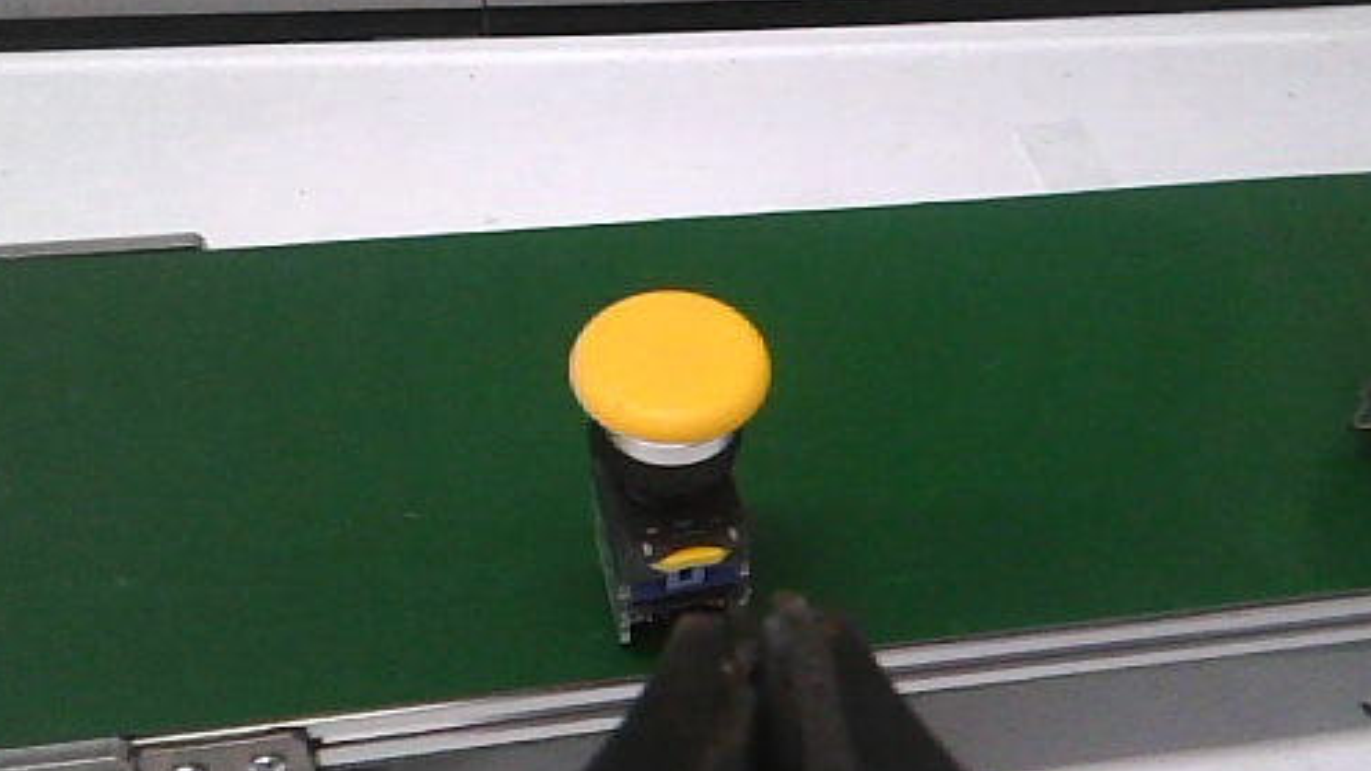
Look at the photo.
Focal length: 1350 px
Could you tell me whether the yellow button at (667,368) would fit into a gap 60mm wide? Yes.
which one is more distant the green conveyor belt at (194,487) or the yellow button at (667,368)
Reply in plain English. Between the green conveyor belt at (194,487) and the yellow button at (667,368), the more distant from the lens is the green conveyor belt.
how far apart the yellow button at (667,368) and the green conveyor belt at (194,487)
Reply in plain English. The yellow button at (667,368) and the green conveyor belt at (194,487) are 13.3cm apart.
